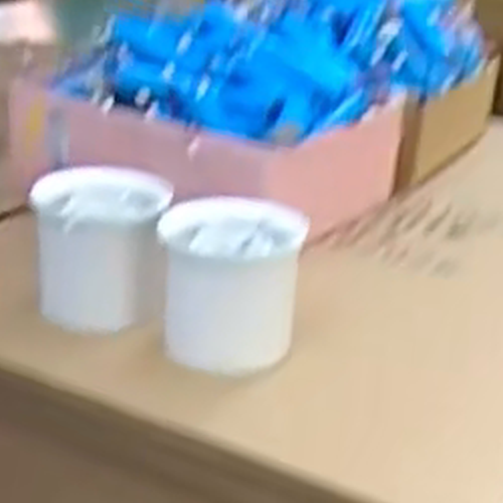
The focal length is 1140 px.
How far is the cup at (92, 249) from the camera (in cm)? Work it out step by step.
Endpoints: (101, 166), (101, 333)
Actual size ≈ 7.1 cm
Apparent size = 333 − 166 = 167 px
Distance from the camera = focal length × actual size ÷ apparent size = 1140 × 7.1 ÷ 167 = 48.5 cm
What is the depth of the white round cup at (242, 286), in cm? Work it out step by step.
Endpoints: (232, 196), (232, 376)
Actual size ≈ 7.1 cm
Apparent size = 376 − 196 = 180 px
Distance from the camera = focal length × actual size ÷ apparent size = 1140 × 7.1 ÷ 180 = 45.0 cm
